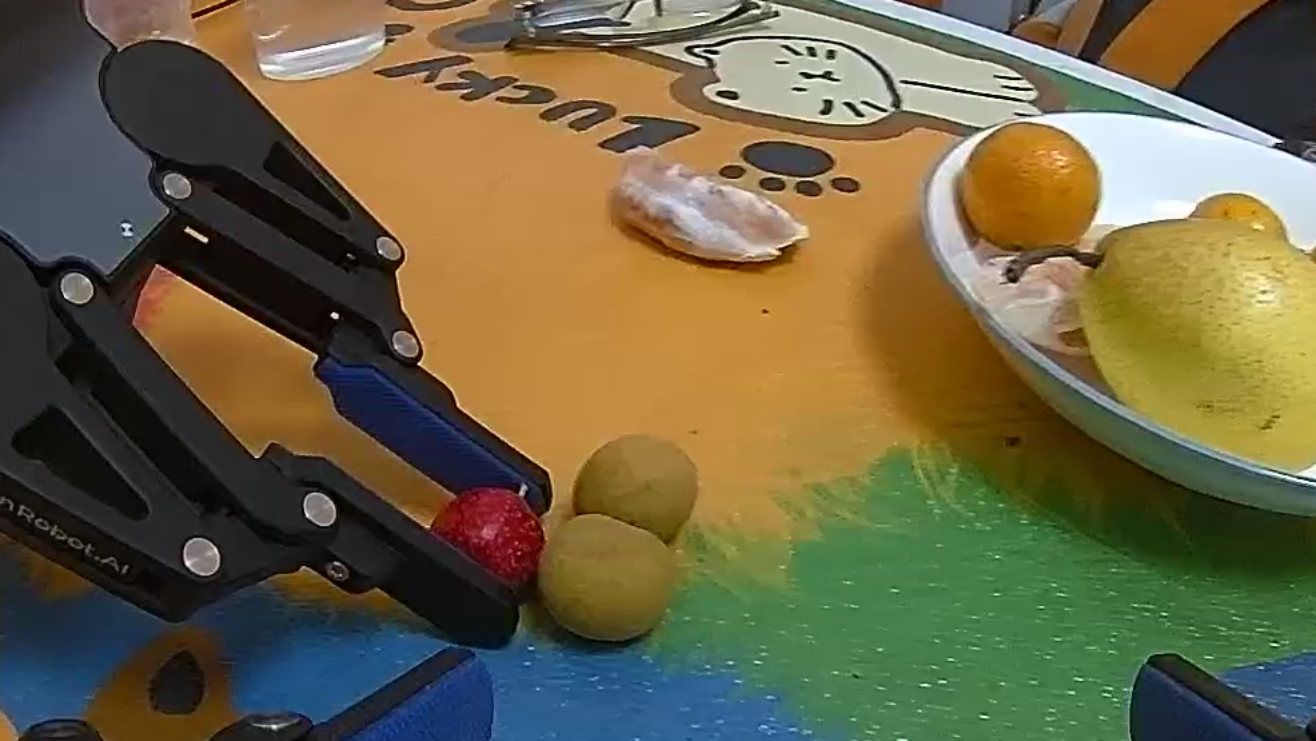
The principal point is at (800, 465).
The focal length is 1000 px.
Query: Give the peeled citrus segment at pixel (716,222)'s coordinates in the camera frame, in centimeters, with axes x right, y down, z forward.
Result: -2.8, -6.2, 30.8
